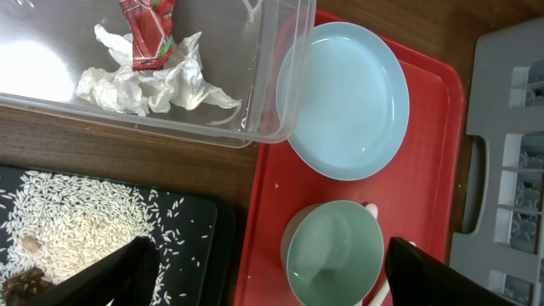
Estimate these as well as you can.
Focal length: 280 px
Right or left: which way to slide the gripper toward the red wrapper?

left

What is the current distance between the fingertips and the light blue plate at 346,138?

0.269 metres

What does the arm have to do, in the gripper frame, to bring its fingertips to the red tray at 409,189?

right by 0.190 metres, down by 0.141 metres and forward by 0.252 metres

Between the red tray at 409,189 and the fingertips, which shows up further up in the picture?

the red tray at 409,189

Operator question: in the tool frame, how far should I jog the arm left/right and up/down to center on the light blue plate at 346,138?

right by 0.091 metres and down by 0.062 metres

